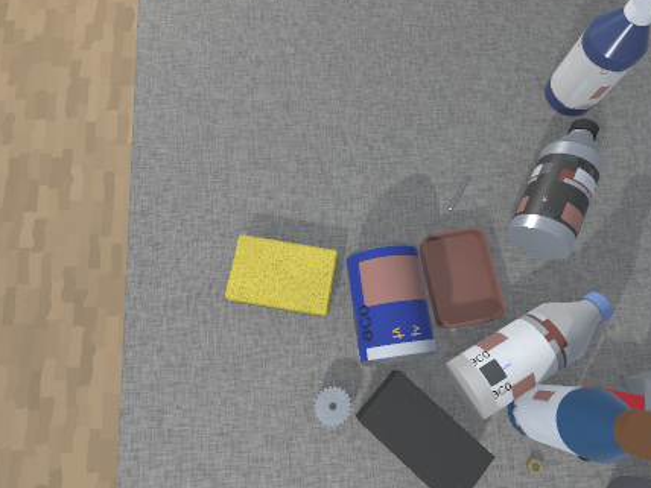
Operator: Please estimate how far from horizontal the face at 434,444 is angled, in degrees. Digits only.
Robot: 0
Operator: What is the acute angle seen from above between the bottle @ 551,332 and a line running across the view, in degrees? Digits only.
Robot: 29
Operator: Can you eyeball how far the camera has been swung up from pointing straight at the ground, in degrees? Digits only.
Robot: 16
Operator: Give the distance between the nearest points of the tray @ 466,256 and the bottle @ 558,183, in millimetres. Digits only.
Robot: 22
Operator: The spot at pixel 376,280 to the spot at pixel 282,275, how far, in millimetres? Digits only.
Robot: 105
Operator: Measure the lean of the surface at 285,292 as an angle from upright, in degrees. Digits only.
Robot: 90
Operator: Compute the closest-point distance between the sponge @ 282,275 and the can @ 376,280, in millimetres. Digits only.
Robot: 11
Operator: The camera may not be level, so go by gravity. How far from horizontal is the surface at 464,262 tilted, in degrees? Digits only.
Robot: 0
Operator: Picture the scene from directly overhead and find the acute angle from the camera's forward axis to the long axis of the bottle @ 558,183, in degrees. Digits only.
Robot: 32
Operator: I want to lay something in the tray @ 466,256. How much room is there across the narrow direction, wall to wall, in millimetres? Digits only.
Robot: 65
